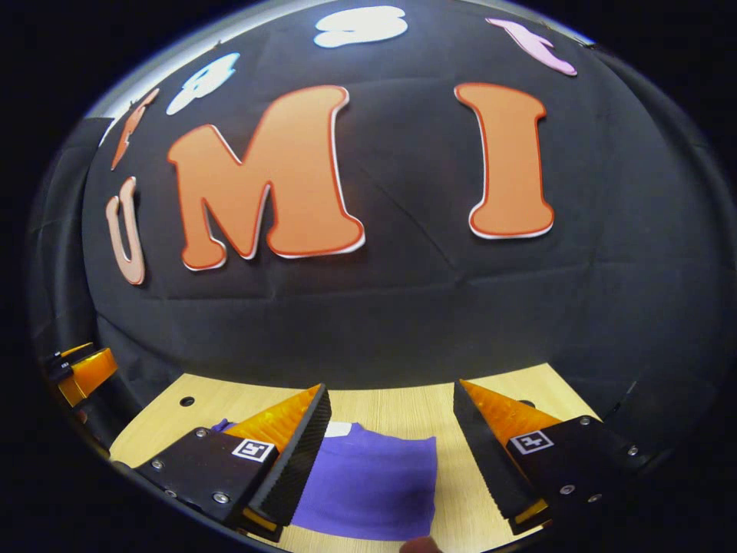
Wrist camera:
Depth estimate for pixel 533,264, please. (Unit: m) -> approx. 0.366m
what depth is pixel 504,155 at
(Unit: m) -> approx. 0.287m
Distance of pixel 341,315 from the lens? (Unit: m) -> approx. 0.425m
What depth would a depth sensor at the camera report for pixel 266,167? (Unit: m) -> approx. 0.312m
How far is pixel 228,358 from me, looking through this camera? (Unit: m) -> approx. 0.510m
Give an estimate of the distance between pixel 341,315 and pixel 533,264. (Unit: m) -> approx. 0.358m
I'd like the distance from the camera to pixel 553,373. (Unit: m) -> approx. 0.449m
